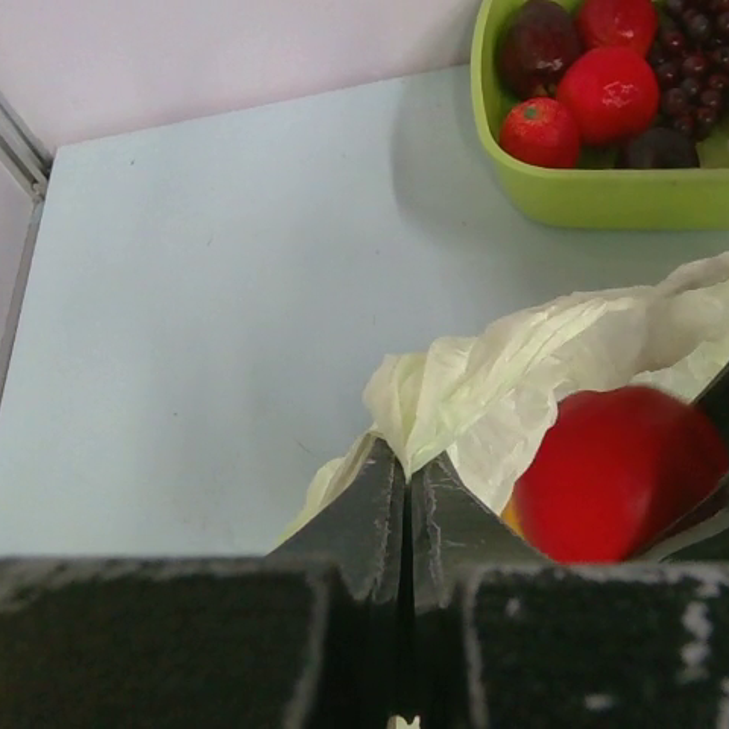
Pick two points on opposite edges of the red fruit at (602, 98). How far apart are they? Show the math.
Actual span ≈ 6.8 cm
Edge pixels: (574, 116), (650, 69)
Span in pixels = sqrt((650 - 574)^2 + (116 - 69)^2) = 89 px
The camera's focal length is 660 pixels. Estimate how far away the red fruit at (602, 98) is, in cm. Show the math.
Depth = focal length * actual span / span in pixels = 660 * 6.8 / 89 = 50.4 cm
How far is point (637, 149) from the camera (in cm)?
48.3
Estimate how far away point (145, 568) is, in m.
0.03
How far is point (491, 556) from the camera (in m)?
0.08
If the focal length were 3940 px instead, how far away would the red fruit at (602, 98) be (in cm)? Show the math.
Depth = focal length * actual span / span in pixels = 3940 * 6.8 / 89 = 301.0 cm
